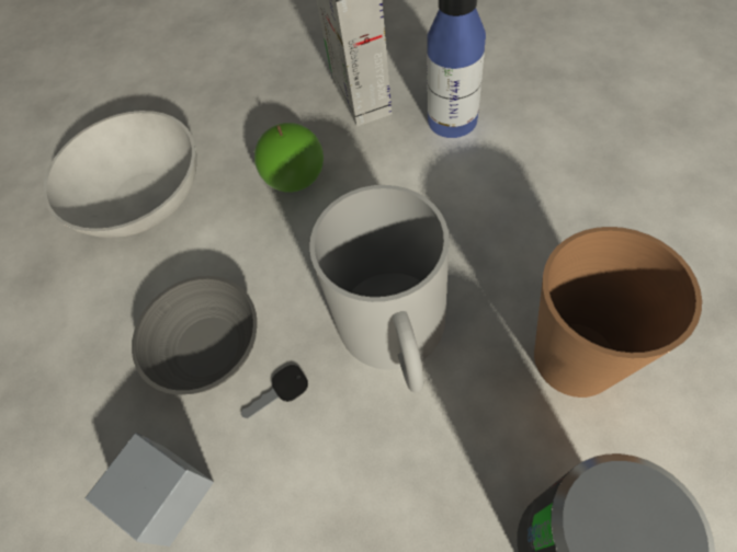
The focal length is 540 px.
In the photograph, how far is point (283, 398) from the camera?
0.40m

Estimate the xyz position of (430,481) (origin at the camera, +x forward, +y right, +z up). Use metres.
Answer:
(0.364, 0.042, -0.139)

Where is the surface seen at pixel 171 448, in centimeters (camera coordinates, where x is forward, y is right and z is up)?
(39.3, -14.4, -12.6)

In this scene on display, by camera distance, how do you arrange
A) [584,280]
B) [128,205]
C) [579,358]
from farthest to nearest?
1. [128,205]
2. [584,280]
3. [579,358]

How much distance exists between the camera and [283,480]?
37.4 centimetres

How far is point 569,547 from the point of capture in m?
0.23

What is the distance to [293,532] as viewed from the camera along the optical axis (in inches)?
14.05

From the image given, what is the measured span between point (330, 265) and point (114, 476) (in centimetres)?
19.4

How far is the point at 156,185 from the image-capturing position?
20.36 inches

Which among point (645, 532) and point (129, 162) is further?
point (129, 162)

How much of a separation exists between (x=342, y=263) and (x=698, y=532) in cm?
25.9

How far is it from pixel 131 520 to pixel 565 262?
1.013 feet

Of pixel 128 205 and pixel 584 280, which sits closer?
pixel 584 280

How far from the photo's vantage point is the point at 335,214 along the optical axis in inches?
13.81

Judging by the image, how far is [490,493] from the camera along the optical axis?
0.36 metres

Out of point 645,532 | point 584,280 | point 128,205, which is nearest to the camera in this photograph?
point 645,532

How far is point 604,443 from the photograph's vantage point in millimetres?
365

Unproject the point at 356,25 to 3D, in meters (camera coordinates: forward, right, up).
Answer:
(0.441, -0.009, 0.205)

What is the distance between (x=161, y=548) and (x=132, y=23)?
59.7 cm

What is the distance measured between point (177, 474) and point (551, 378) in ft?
0.83

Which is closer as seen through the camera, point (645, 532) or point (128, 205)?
point (645, 532)

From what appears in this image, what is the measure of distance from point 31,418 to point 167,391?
0.13 metres

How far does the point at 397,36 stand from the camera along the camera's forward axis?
0.59 meters
